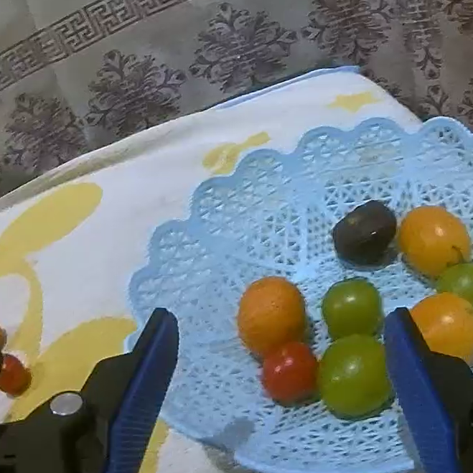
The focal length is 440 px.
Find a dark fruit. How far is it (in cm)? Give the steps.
Pixel: (363, 233)
Endpoints: (349, 261), (380, 201)
Size in pixels = √((380 − 349)² + (261 − 201)²) = 68 px
Actual size ≈ 3.9 cm
Depth = focal length × actual size ÷ size in pixels = 440 × 3.9 ÷ 68 = 25.2 cm
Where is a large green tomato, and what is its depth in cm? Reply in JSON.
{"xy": [352, 370], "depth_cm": 16.7}
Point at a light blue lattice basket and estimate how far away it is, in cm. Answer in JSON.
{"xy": [260, 220], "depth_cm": 27.6}
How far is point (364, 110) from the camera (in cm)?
39.9
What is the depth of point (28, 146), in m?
0.574
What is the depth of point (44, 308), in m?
0.329
